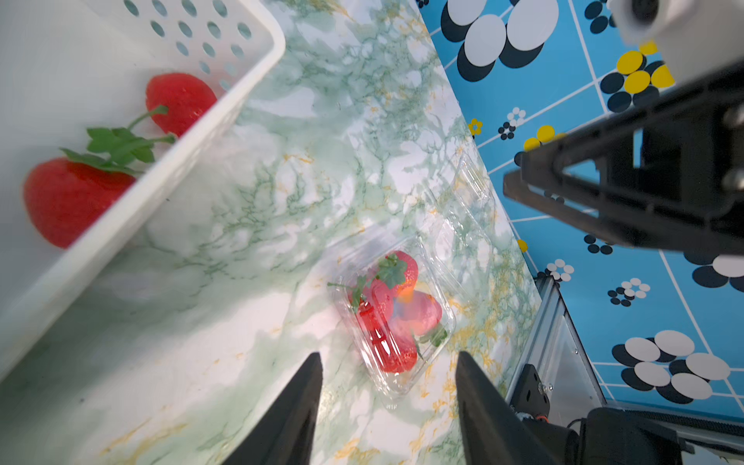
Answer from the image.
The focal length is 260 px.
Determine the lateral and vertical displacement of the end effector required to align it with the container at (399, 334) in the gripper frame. Right 0.013 m; down 0.082 m
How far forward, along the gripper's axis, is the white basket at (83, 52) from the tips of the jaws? About 0.116 m
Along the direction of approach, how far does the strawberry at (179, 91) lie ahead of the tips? About 0.111 m
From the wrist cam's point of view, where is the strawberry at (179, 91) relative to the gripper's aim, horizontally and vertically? Left 0.124 m; up 0.082 m
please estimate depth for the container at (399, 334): About 0.207 m
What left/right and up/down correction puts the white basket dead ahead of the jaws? Left 0.177 m; up 0.101 m
